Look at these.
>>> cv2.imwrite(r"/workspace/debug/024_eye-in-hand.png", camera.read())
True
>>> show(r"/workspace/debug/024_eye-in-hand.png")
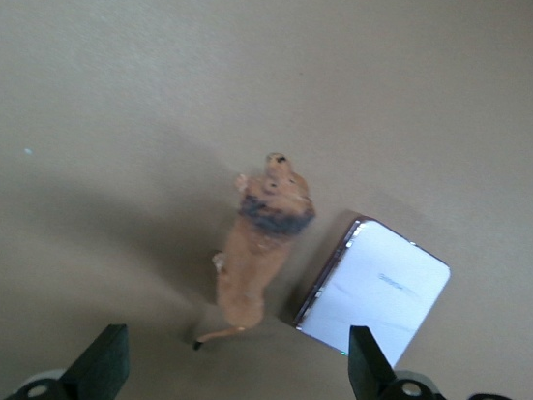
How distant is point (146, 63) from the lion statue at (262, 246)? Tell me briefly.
~121mm
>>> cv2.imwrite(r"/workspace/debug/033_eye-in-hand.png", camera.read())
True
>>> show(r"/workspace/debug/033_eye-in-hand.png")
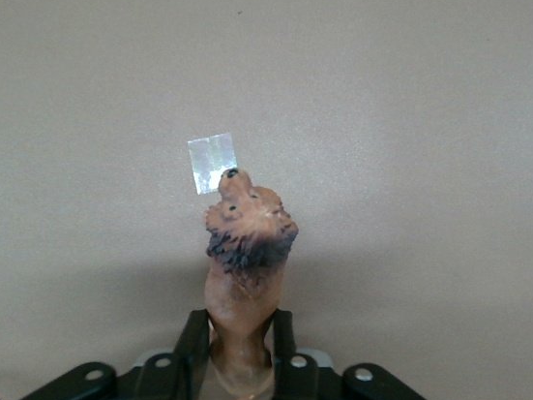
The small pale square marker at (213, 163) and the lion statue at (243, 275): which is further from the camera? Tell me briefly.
Farther: the small pale square marker
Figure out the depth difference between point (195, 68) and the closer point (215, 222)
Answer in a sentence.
Point (195, 68) is farther by 74mm.
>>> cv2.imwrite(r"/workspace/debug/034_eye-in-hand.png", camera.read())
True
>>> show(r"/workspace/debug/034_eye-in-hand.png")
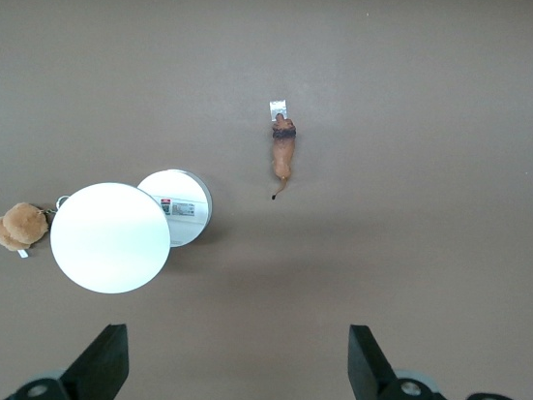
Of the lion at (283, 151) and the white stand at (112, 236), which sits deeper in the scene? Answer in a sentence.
My answer is the lion.
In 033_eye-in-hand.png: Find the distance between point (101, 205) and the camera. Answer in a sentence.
That's 195mm.
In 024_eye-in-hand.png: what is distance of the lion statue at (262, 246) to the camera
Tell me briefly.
180mm.
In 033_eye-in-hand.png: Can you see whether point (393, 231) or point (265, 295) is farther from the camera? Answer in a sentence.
That would be point (393, 231).
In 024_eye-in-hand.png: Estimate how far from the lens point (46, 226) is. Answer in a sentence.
I'd estimate 210mm.
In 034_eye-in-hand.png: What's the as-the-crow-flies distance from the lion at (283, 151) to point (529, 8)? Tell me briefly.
Roughly 427mm in a straight line.
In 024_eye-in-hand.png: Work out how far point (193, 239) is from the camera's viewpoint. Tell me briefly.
Around 228mm.
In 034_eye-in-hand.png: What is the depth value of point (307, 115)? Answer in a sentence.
It's 575mm away.
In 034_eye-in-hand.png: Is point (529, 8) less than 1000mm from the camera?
yes
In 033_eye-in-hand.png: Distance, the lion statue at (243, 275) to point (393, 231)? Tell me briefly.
107mm or so.
